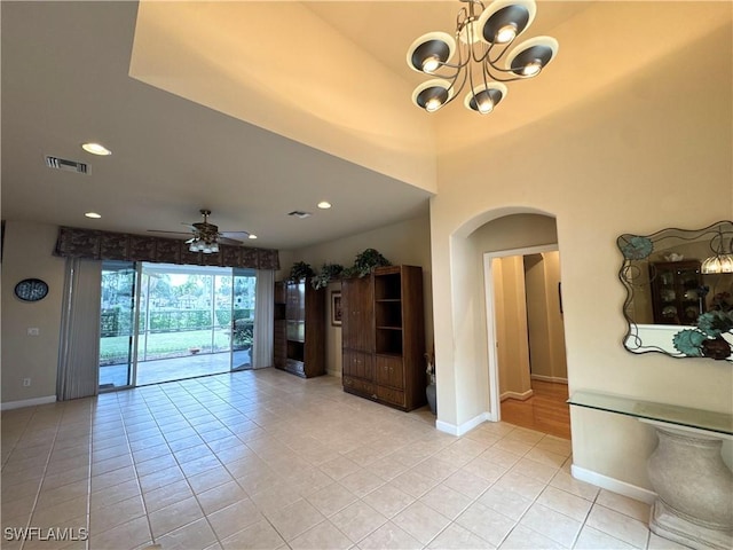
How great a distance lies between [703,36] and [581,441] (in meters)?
3.23

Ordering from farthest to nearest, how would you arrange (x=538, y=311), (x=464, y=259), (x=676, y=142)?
(x=538, y=311) > (x=464, y=259) > (x=676, y=142)

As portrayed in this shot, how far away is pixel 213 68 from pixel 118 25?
0.65 meters

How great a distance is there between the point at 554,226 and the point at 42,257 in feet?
24.7

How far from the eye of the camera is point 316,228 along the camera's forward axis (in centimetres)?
552

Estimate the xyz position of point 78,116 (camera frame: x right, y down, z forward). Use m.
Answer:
(-1.95, -1.08, 2.12)

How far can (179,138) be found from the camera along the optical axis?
241 cm

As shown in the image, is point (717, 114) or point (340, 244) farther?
point (340, 244)

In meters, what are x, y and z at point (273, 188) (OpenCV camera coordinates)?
(-1.05, -0.97, 3.50)

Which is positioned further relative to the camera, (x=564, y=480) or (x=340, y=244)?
(x=340, y=244)

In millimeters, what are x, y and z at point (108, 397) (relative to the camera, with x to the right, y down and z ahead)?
(-4415, 2085, 5340)

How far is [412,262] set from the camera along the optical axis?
5.05 metres

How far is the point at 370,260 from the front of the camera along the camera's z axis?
16.5ft

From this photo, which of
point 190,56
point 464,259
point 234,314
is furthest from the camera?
point 234,314

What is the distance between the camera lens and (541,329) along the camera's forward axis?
237 inches

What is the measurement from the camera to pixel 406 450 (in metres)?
3.26

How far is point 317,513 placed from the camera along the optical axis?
231 cm

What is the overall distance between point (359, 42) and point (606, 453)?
14.1ft

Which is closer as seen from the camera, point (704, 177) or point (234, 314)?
point (704, 177)

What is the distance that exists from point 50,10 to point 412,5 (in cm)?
248

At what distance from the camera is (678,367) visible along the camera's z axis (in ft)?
7.43

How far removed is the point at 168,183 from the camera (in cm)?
330

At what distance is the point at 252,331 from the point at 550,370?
632 cm
